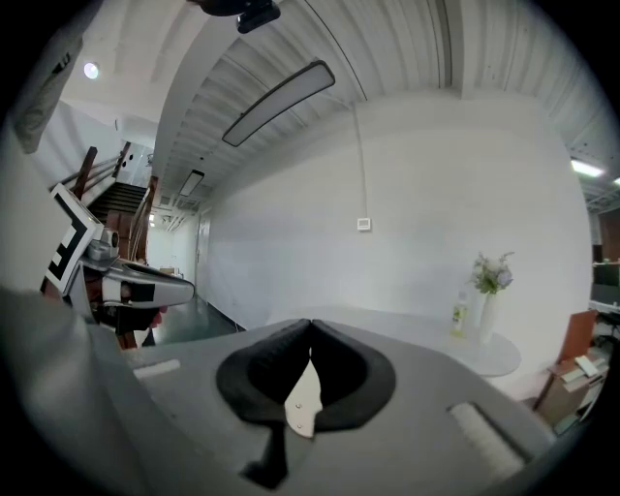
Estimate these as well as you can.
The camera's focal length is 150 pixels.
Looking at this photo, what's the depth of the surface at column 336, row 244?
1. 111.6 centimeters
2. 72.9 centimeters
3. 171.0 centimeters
1
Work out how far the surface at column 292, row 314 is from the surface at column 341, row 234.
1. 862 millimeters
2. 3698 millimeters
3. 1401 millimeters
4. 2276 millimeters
1
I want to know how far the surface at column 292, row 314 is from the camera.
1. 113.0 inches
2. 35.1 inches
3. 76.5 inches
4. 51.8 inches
4
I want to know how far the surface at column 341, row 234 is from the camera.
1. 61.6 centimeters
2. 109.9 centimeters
2
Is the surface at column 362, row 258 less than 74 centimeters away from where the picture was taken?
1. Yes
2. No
2
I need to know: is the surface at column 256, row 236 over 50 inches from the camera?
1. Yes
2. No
1
